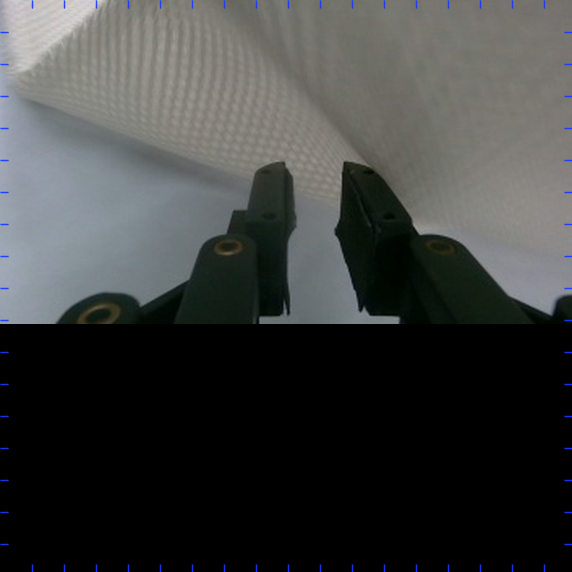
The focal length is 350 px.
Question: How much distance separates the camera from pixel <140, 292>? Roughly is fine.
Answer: 6 inches.

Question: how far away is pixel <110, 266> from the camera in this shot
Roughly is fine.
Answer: Approximately 6 inches.

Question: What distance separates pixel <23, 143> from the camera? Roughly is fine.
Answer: 6 inches, roughly.

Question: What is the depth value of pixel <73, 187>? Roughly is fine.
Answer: Pixel <73, 187> sits about 6 inches away.

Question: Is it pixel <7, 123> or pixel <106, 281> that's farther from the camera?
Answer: Farther: pixel <7, 123>

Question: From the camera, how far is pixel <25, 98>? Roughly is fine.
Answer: Its depth is about 7 inches.

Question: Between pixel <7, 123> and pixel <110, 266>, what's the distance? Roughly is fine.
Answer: I get 3 inches.

